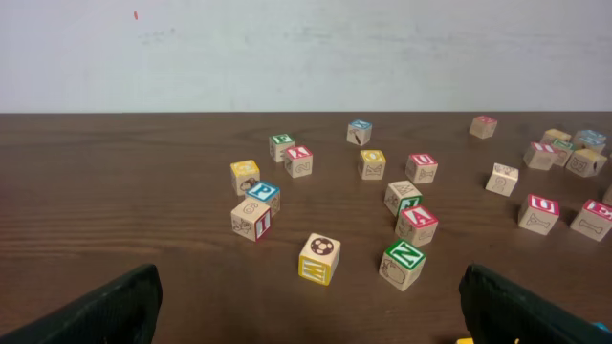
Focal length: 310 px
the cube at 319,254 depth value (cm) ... 27.6
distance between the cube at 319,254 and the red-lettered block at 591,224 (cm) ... 31.8
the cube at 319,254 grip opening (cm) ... 3.4
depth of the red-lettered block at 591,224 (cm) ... 34.7
